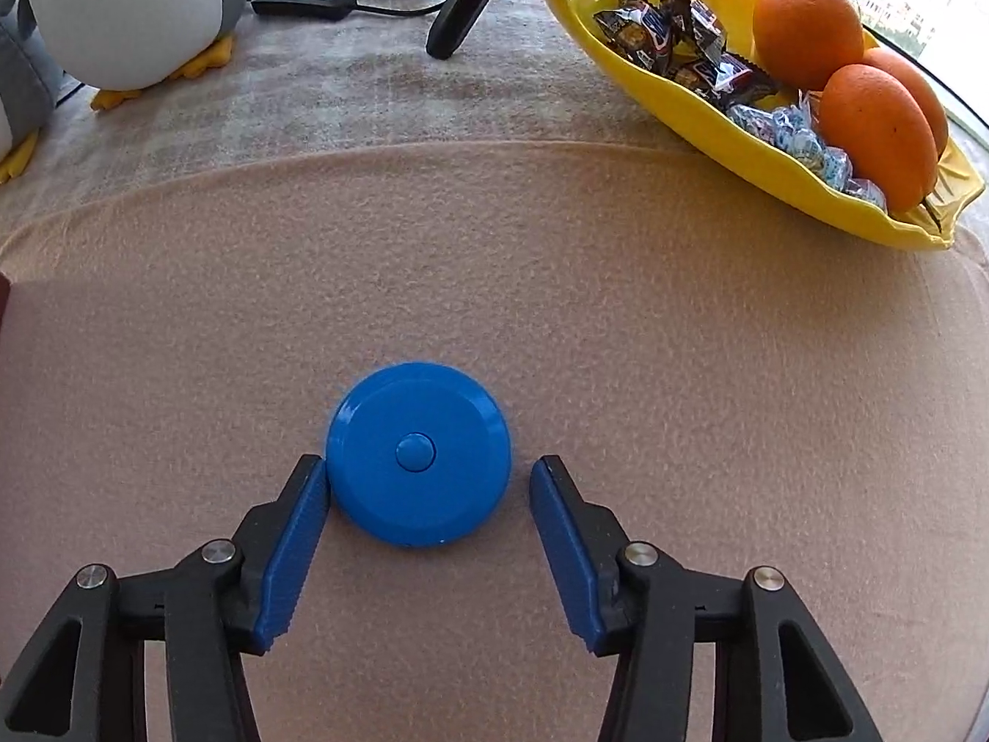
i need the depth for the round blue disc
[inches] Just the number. 4.5
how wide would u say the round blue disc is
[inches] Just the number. 1.9
